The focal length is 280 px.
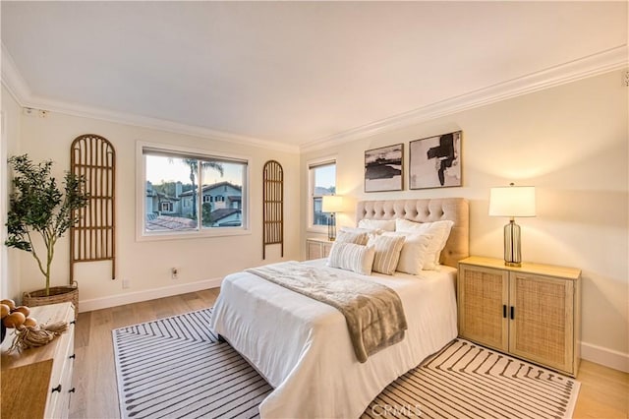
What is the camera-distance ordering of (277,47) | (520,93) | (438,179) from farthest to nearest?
(438,179) > (520,93) > (277,47)

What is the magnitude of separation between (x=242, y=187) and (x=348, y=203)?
190cm

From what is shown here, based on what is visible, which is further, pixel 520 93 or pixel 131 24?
pixel 520 93

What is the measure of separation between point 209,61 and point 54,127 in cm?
240

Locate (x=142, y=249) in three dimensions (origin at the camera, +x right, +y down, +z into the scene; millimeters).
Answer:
(-2400, 554, 3836)

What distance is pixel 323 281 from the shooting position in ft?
7.73

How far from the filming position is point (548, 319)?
7.25ft

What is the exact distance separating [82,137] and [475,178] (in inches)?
185

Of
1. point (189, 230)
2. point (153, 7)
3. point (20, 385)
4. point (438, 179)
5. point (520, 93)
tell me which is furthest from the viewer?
point (189, 230)

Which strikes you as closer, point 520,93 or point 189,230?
point 520,93

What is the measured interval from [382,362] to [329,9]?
233cm

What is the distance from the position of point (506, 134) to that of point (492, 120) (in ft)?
0.69

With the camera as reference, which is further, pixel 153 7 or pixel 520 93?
pixel 520 93

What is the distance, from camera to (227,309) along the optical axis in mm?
2498

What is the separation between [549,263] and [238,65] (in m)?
3.33

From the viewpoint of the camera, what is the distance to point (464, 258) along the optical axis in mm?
2926

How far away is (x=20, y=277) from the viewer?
306cm

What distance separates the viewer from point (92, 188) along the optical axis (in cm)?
347

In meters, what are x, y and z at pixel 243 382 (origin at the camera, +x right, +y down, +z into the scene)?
(-0.53, 1.29, 2.06)

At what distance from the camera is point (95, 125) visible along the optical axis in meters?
3.51

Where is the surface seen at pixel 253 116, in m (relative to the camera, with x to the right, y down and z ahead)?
(-0.82, -1.24, 3.68)

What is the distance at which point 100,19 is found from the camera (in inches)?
71.0

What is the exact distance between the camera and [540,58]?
89.5 inches
